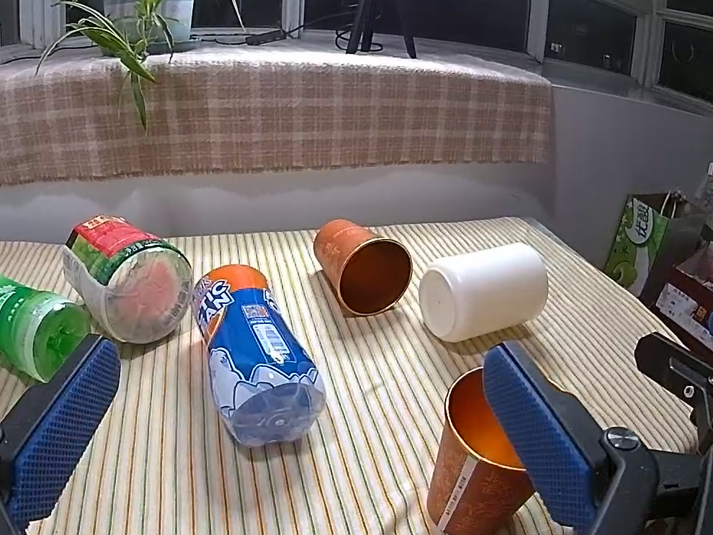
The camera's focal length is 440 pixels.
(1) Does a 0.1 m opening suffice to grasp the blue Fanta bottle at <256, 356> across its width?
A. No
B. Yes
Solution: B
(2) Is it the red-labelled jar at <127, 280> or the striped table at <166, 482> that's closer to the camera?
A. the red-labelled jar
B. the striped table
Solution: B
(3) Distance of the orange cup at <476, 460> from the lens?
A. 0.153 m
B. 0.266 m
C. 0.806 m
D. 0.464 m
Solution: A
(4) Of the white cup at <483, 291> and the green bottle at <19, 316>, which lies nearer to the camera?
A. the green bottle
B. the white cup
Solution: A
